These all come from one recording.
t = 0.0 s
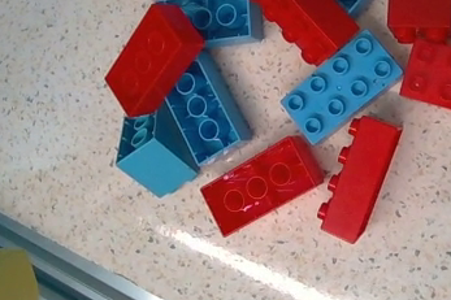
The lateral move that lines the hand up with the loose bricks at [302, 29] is 1.1 cm to the right.
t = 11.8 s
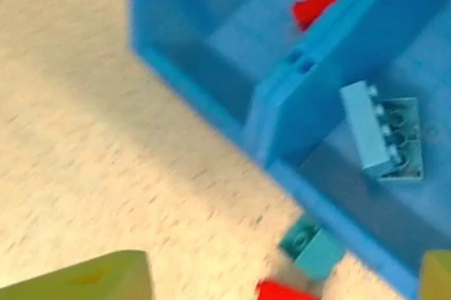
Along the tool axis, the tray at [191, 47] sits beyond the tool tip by 37.1 cm.
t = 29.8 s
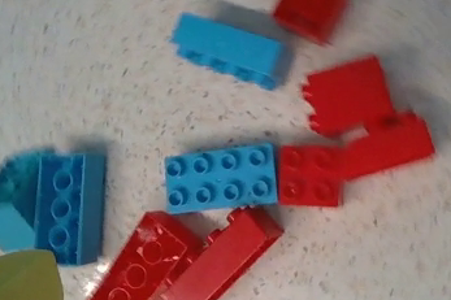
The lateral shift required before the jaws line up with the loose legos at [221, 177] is 3.2 cm to the left.
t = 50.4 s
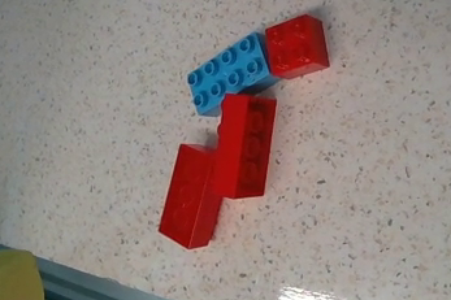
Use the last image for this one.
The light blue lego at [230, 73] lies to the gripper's left.
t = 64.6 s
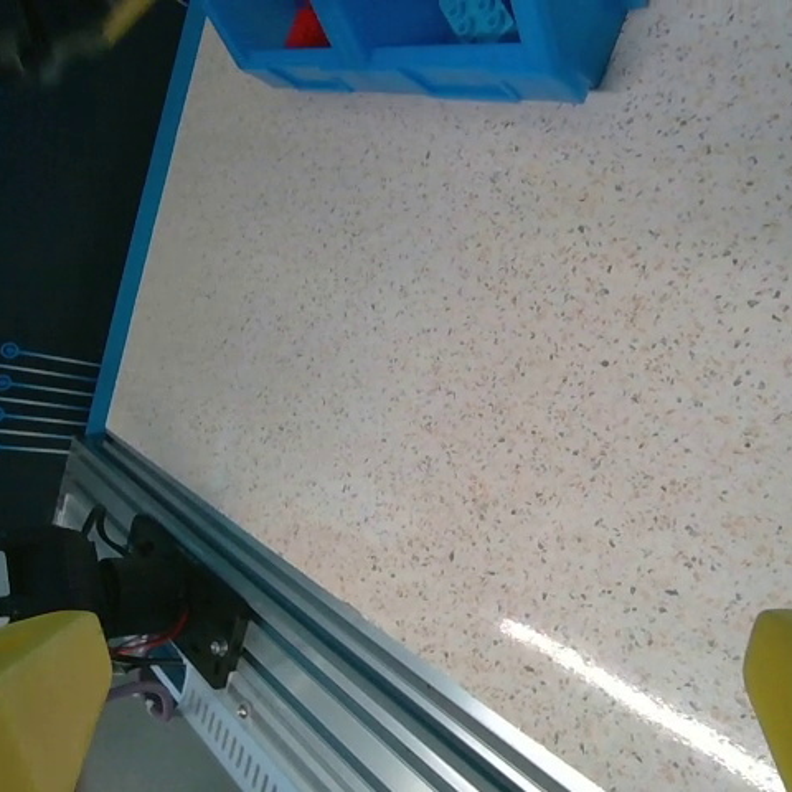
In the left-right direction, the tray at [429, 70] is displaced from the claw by 0.5 cm to the right.
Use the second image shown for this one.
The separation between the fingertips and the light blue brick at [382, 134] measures 27.3 cm.
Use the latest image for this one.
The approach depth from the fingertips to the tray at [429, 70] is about 33.6 cm.
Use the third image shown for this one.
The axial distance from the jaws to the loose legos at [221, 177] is 15.7 cm.
